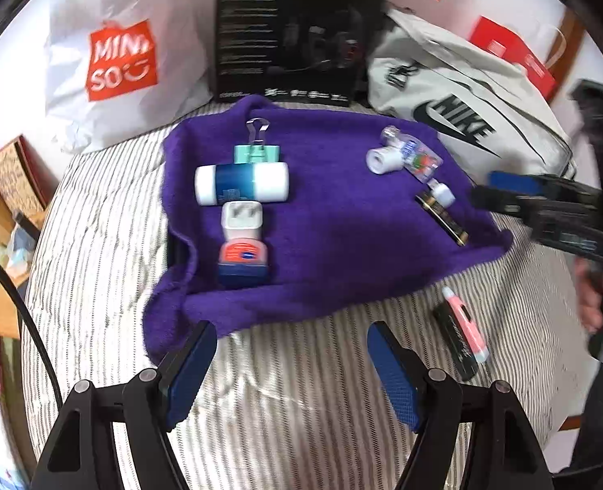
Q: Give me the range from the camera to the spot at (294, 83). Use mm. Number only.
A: 303
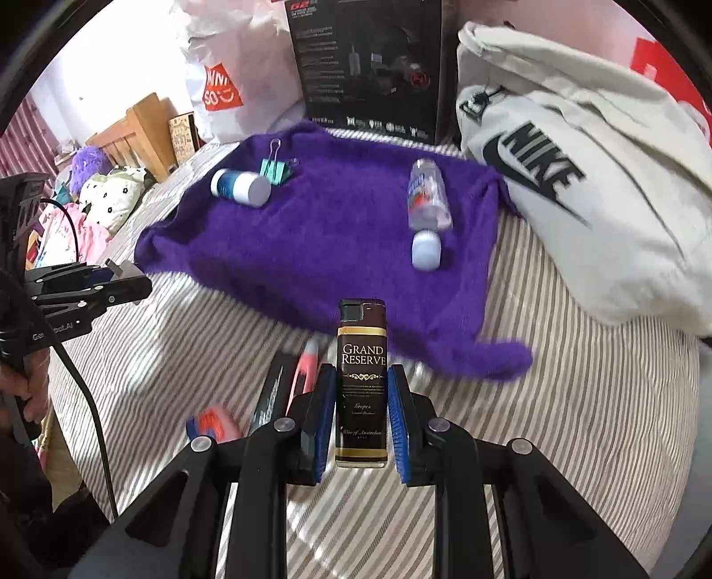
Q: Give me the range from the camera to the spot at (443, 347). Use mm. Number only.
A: 151
